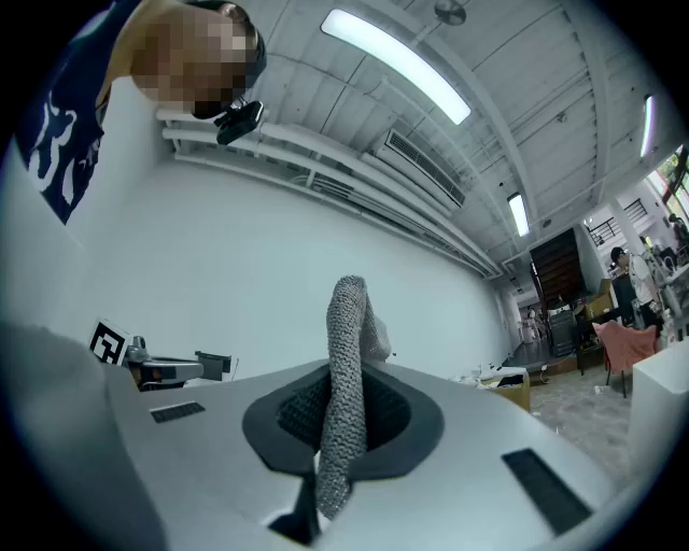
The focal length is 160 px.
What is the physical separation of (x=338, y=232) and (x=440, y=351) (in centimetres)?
176.5

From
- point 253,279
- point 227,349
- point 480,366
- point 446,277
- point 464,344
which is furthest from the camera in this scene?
point 446,277

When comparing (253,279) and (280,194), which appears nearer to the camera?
(253,279)

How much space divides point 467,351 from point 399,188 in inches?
94.90

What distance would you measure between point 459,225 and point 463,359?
2.158 m

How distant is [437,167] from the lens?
140.4 cm

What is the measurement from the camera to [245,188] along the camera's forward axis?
4.004 feet

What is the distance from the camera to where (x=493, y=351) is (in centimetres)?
251.4

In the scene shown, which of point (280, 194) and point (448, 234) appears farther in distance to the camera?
point (448, 234)

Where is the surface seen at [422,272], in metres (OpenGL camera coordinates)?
(0.975, 0.060, -2.051)

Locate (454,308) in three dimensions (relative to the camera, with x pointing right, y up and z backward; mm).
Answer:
(1590, -467, -2176)

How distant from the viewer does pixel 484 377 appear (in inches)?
52.62

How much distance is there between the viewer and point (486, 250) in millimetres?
3035

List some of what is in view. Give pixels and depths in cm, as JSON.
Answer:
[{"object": "cloth", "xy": [348, 344], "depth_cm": 9.1}]

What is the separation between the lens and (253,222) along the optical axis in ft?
3.804

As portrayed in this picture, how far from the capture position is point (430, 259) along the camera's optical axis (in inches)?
90.41

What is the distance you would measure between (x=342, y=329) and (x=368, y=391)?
3.9 cm

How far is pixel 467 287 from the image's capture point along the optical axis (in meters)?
2.724
